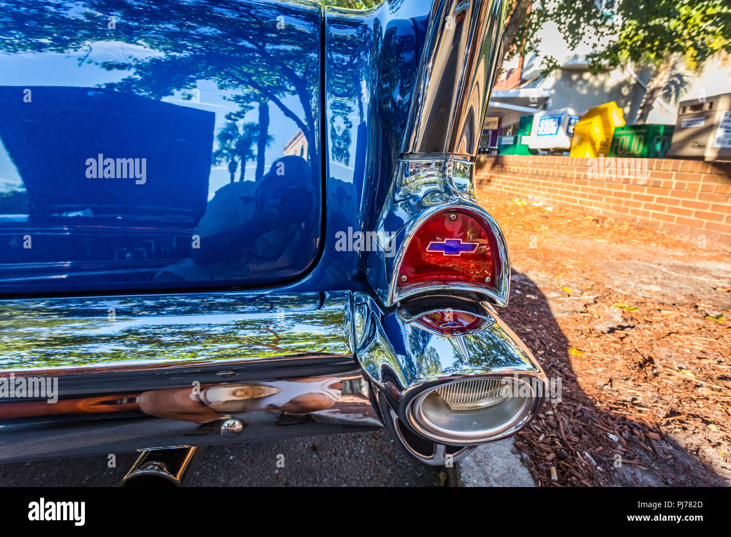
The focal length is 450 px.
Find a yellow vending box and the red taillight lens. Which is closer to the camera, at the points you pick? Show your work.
Yellow vending box: at (596, 130), depth: about 372.7 cm
Red taillight lens: at (449, 251), depth: about 56.2 cm
Compare the depths: 56.2 < 372.7
Answer: red taillight lens
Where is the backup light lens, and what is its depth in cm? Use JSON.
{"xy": [472, 409], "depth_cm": 54.1}
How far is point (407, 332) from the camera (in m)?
0.53
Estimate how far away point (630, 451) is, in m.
0.83
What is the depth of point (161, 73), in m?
0.59
